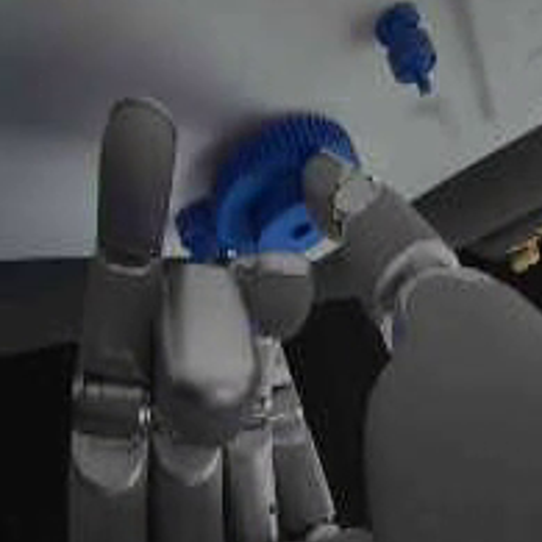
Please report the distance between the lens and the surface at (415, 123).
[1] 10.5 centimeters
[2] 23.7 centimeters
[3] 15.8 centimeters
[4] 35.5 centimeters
3
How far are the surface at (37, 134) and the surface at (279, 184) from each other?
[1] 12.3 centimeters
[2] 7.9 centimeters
2
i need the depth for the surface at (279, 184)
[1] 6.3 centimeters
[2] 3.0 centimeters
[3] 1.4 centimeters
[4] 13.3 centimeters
4
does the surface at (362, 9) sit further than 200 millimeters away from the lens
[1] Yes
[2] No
2
